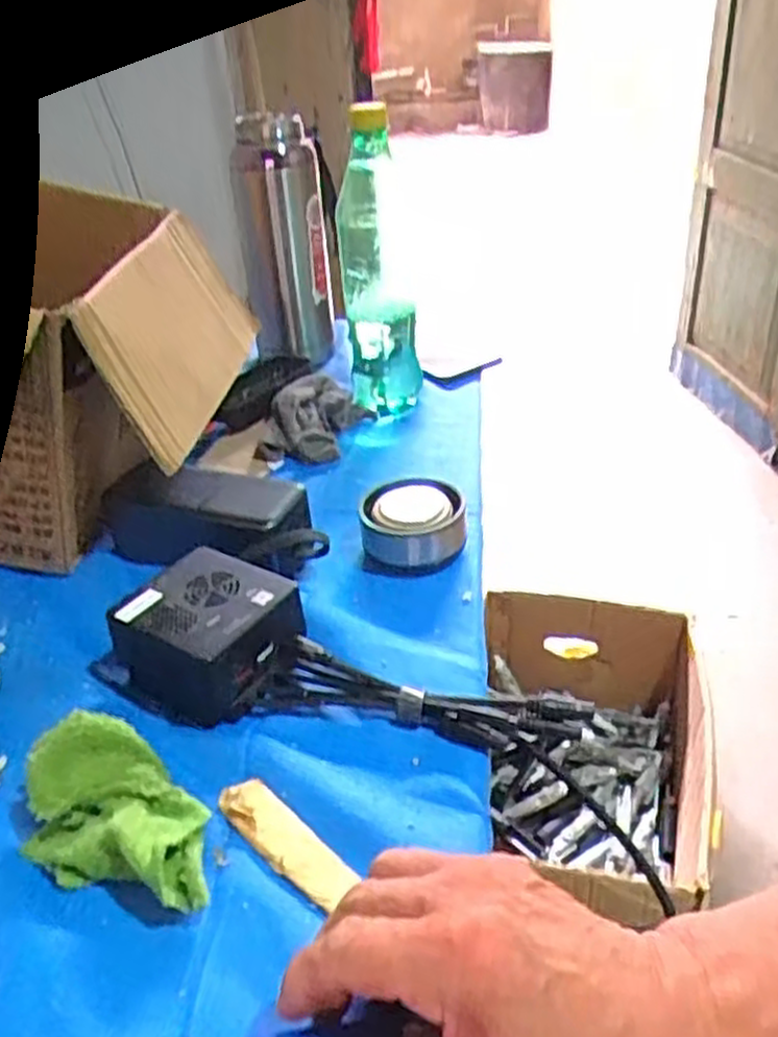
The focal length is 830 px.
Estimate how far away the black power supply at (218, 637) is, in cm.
44.9
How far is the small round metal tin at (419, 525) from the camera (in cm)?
54.2
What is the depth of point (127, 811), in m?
0.339
